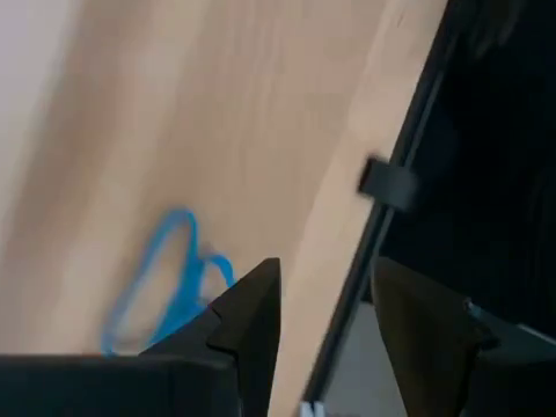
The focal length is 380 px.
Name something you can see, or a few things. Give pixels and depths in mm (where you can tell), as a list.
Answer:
- black frame rail (353, 287): 252 mm
- blue band (162, 289)

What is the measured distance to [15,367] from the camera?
0.116 feet

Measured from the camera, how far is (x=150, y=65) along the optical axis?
166 mm

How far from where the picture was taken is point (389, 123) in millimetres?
235

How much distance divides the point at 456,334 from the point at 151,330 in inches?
6.58

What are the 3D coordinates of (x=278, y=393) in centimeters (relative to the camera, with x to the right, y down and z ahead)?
(0.0, 12.1, 24.3)

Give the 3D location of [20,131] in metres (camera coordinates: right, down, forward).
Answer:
(-0.101, -0.030, 0.150)

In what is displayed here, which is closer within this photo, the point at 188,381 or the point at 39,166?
the point at 188,381

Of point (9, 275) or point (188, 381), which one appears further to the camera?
point (9, 275)

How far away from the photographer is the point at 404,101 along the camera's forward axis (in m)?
0.237

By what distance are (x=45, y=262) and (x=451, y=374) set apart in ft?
0.542

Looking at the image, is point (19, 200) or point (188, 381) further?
point (19, 200)

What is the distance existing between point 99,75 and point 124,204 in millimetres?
56

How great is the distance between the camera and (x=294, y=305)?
0.233 m

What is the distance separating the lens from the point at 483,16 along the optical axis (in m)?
0.225

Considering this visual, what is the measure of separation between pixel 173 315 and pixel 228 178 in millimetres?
77

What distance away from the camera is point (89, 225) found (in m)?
0.169

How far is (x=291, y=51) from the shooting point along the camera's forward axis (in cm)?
19.4
